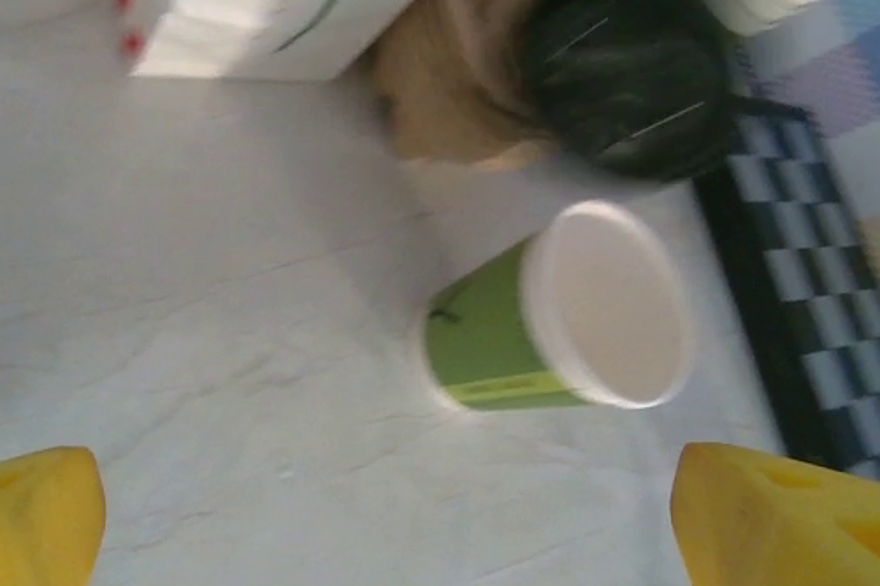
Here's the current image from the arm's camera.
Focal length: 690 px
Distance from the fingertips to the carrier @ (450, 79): 249 mm.
